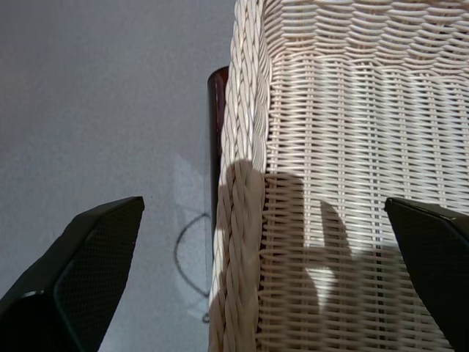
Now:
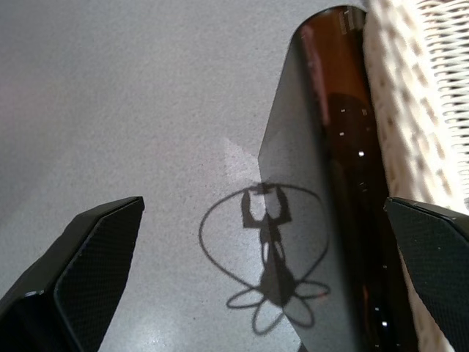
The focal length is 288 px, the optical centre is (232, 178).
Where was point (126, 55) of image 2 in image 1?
[94, 61]
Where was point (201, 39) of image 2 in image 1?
[167, 57]
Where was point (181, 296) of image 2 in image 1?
hidden
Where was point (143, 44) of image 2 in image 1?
[112, 53]
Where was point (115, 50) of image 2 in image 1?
[84, 55]
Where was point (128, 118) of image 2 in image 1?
[86, 122]
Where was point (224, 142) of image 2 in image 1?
[175, 158]
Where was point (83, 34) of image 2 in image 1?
[55, 34]
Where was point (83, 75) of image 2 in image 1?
[48, 73]
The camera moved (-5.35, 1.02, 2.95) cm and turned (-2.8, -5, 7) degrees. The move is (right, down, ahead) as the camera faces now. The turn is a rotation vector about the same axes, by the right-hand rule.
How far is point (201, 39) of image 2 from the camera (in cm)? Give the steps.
In image 1: (167, 57)
Lens distortion: small
Without the rotation = (167, 57) rotated by (2.8, 5, -7) degrees = (177, 50)
Parallax in x = 177 − 201 = -24 px
Pixels from centre = 177 − 232 = -55 px
Depth = (focal length × move right − pixels from centre × move ahead) ÷ parallax = (288 × (-5.35) − (-55) × 2.95) ÷ (-24) = (-1540.8 − (-162.25)) ÷ (-24) = -1378.55 ÷ (-24) = 57.4 cm
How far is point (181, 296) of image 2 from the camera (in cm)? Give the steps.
In image 1: hidden, so can't triangulate
Depth ≈ 52.7 cm
